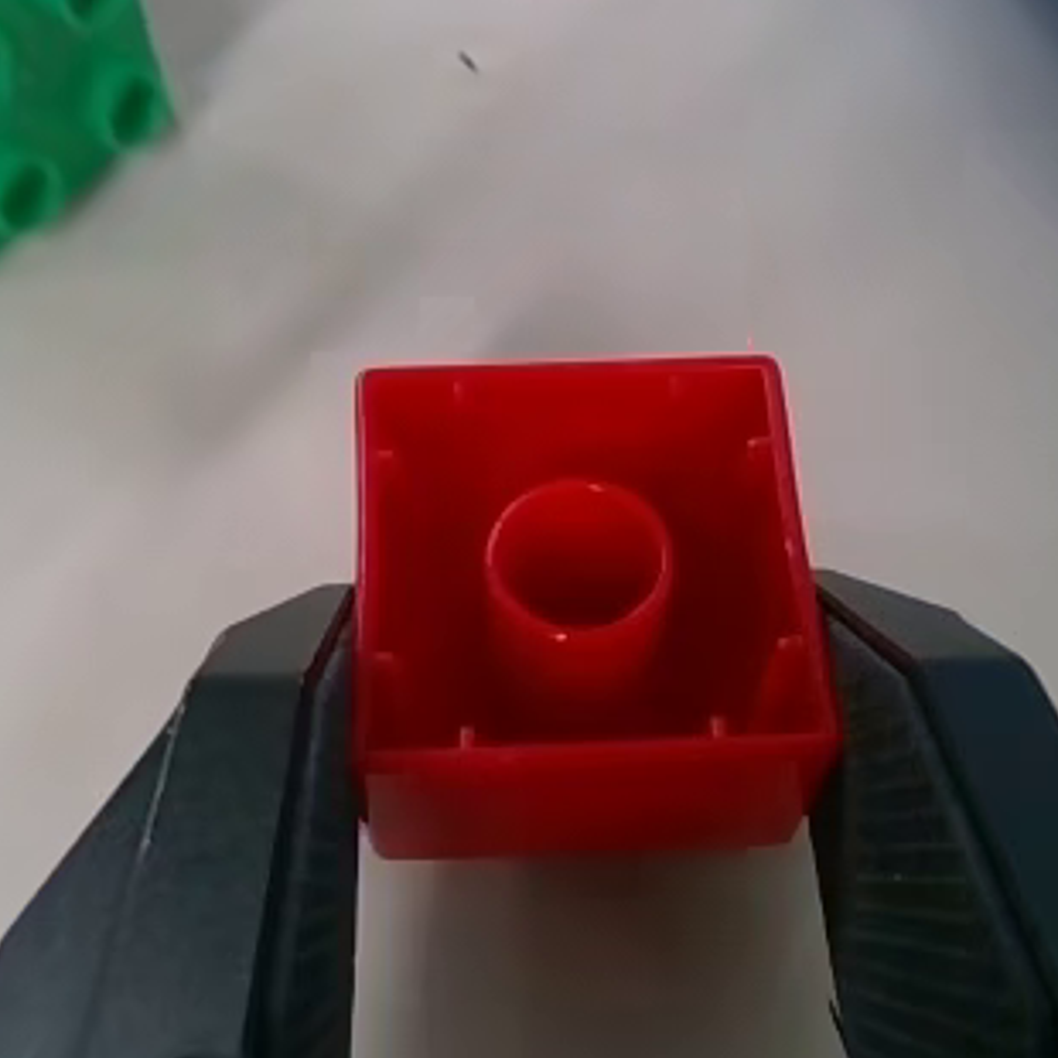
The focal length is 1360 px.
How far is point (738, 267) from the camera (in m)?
0.145
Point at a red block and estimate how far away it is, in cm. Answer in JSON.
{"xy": [585, 598], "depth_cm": 9.6}
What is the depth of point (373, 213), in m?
0.151
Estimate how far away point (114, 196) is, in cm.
15.5
